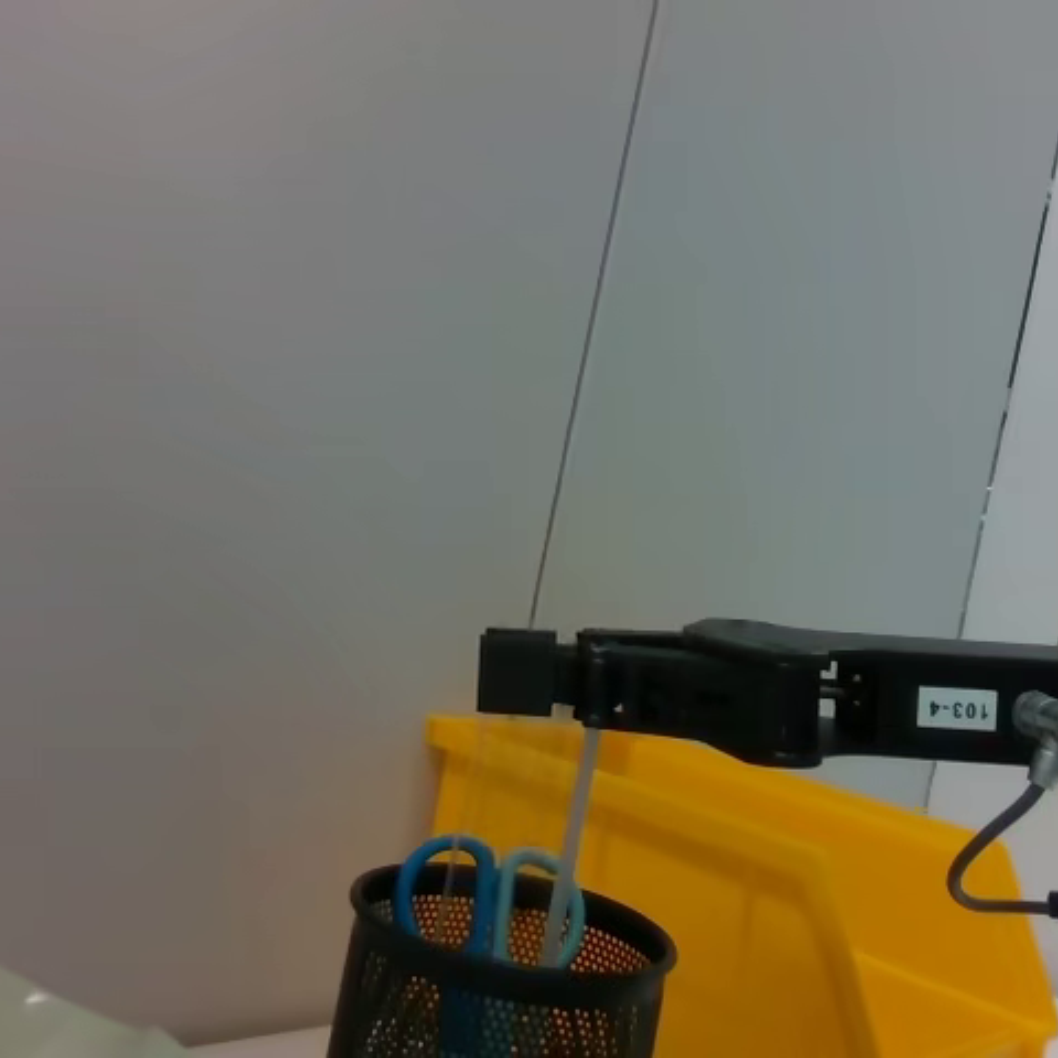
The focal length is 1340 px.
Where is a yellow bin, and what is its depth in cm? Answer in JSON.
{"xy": [818, 931], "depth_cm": 41.2}
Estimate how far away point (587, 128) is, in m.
0.559
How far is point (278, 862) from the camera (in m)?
0.492
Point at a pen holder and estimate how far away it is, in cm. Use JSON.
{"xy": [417, 997], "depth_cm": 30.3}
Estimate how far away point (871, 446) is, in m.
0.767
